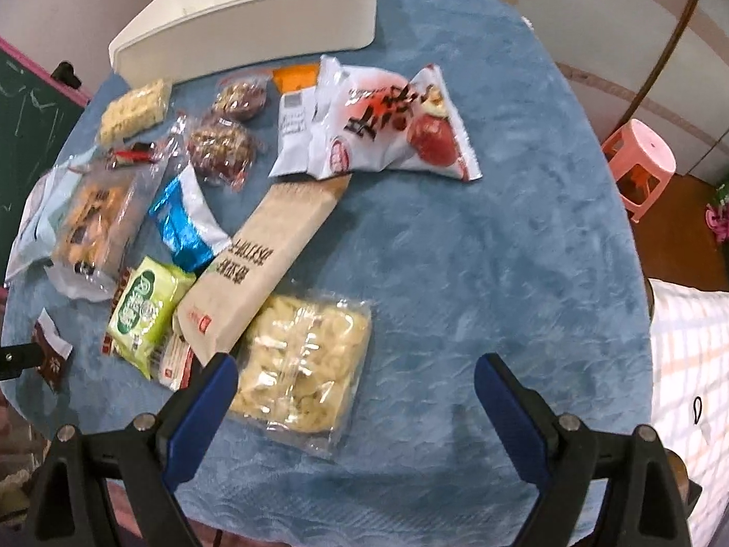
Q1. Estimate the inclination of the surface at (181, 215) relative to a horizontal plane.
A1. roughly 1°

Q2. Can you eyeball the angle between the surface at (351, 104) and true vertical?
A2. roughly 73°

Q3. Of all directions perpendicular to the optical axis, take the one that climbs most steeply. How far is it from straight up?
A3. roughly 71°

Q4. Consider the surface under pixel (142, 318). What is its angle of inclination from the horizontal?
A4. roughly 8°

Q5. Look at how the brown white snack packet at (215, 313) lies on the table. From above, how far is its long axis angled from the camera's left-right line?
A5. roughly 59°

